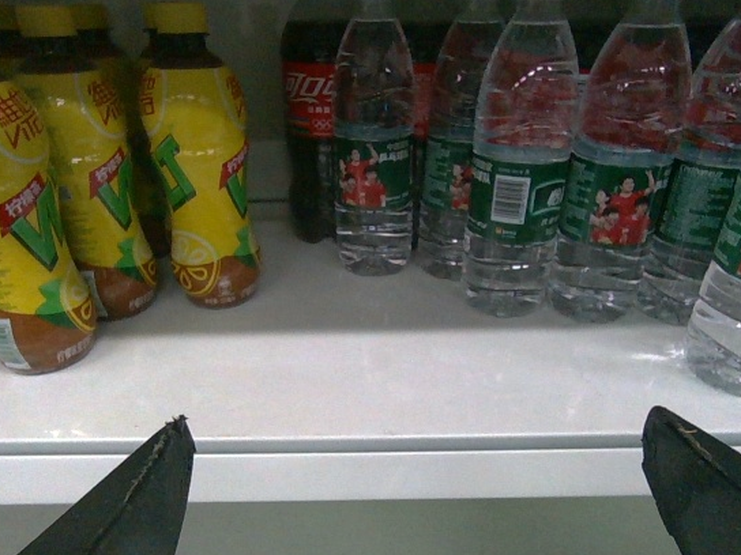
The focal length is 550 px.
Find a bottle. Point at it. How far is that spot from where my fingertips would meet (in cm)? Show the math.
Where the fingertips would meet: at (412, 443), depth ≈ 10.0 cm
Bottle: at (627, 140), depth ≈ 32.9 cm
Ahead = object depth - fingertip depth = 32.9 - 10.0 = 22.9 cm
Right of the fingertips ≈ 14.9 cm
Down from the fingertips ≈ -13.0 cm
Straight-line distance = √(ahead² + right² + down²) = √(22.9² + 14.9² + (-13.0)²) = 30.3 cm
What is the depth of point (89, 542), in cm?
6.9
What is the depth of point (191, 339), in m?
0.381
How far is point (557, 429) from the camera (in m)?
0.306
